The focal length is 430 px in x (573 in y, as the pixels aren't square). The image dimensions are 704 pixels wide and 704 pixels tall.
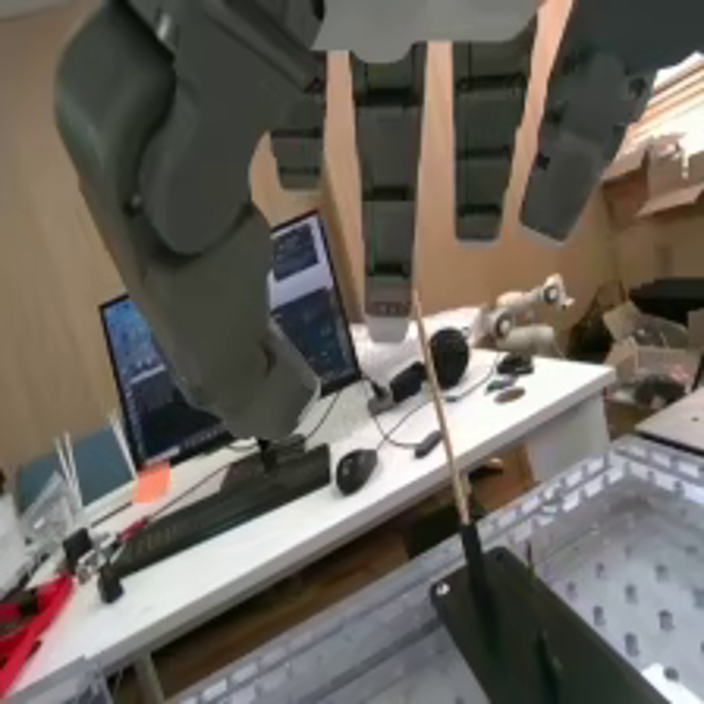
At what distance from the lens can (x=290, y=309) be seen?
3.298 feet

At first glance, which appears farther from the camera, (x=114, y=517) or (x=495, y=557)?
(x=114, y=517)

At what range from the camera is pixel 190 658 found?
1813 millimetres

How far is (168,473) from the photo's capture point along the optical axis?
96.1cm

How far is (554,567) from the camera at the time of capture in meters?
0.320

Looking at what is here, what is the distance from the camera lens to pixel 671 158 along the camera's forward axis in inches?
104.39

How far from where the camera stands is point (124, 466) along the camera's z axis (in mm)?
2226

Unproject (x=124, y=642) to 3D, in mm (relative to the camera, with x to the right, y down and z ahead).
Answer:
(-324, 307, 594)

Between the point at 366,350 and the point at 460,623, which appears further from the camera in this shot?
the point at 366,350

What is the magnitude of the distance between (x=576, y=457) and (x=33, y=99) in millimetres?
3065

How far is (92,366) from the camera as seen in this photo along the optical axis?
252.9cm

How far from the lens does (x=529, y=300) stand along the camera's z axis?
265.2cm

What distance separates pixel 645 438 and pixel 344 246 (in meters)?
2.197

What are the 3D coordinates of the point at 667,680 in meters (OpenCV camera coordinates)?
(0.162, 0.130, 0.223)

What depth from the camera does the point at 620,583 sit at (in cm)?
28.4

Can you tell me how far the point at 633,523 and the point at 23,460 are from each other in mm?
3041

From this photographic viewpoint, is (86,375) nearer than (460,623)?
No

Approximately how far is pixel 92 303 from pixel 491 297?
245.2cm

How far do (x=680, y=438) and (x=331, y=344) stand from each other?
2.325 ft

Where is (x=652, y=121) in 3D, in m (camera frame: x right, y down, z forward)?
(2.002, -1.173, 2.894)

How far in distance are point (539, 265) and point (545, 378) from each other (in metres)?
2.325

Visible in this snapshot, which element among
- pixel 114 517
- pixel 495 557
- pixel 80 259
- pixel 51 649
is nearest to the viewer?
pixel 495 557

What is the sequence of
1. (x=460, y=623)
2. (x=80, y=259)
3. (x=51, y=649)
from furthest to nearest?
(x=80, y=259)
(x=51, y=649)
(x=460, y=623)
